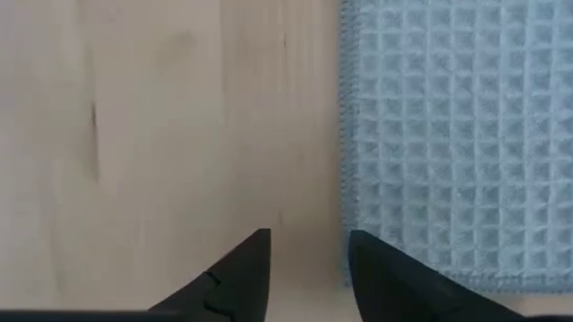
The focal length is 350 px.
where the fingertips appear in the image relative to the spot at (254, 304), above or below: Above.
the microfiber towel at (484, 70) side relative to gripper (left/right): Right.
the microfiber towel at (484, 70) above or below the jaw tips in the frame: Above.
